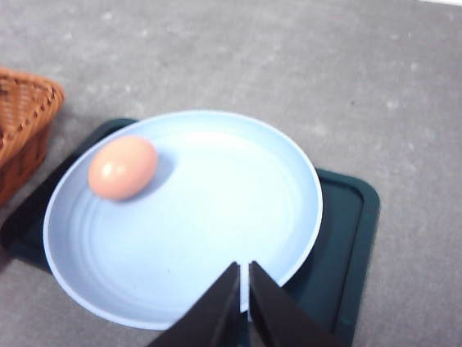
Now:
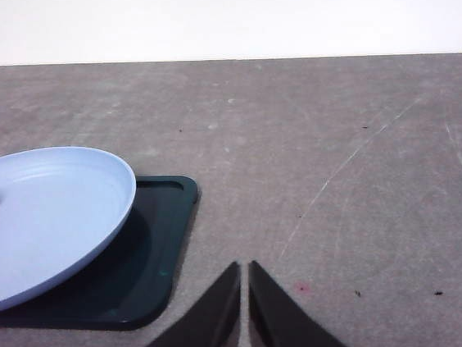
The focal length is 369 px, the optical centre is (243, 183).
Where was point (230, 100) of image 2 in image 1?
[414, 66]
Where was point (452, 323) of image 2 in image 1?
out of view
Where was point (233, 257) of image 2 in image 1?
[421, 315]
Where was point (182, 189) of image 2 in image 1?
[361, 199]
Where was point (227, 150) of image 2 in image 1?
[411, 147]
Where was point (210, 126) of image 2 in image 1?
[388, 104]
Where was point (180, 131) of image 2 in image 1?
[353, 104]
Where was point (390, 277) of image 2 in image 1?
out of view
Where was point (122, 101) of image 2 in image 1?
[284, 43]
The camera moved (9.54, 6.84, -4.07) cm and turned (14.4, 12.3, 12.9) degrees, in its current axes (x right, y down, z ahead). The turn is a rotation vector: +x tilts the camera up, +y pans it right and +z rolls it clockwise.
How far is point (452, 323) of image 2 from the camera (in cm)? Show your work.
Same point in image 1: out of view, so can't triangulate
Estimated depth ≈ 22.7 cm
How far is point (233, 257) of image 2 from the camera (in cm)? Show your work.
Same point in image 1: (421, 315)
Lens distortion: small
Without the rotation = (421, 315) rotated by (-14.4, -12.3, -12.9) degrees = (381, 376)
Shift in x = 381 - 233 = 148 px
Pixels from centre = 381 - 243 = 138 px
Depth = (focal length * move right - pixels from centre * move ahead) / shift = (369 * 9.54 - 138 * (-4.07)) / 148 = (3520.26 - (-561.66)) / 148 = 4081.92 / 148 = 27.6 cm
